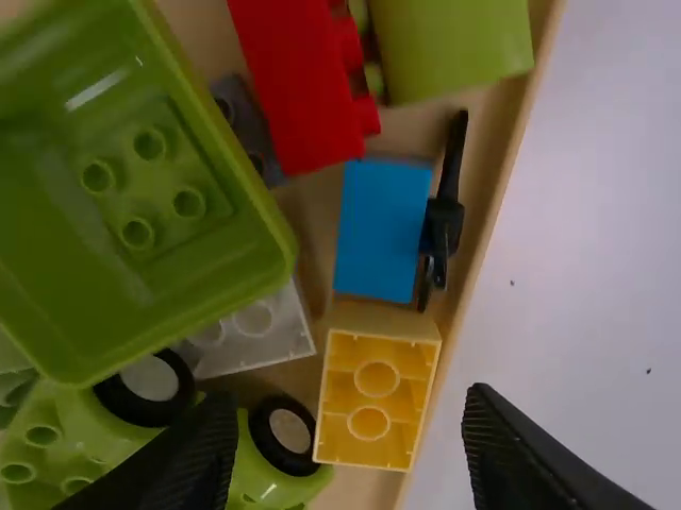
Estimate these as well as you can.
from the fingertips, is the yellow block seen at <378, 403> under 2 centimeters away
nope
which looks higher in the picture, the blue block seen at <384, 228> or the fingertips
the blue block seen at <384, 228>
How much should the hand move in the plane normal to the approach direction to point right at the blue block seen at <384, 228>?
right: 0.8 centimeters; up: 3.6 centimeters
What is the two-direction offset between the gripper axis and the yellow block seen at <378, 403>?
right: 0.8 centimeters; down: 2.0 centimeters
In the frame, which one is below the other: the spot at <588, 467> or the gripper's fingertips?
the spot at <588, 467>
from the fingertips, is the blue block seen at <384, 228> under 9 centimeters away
yep
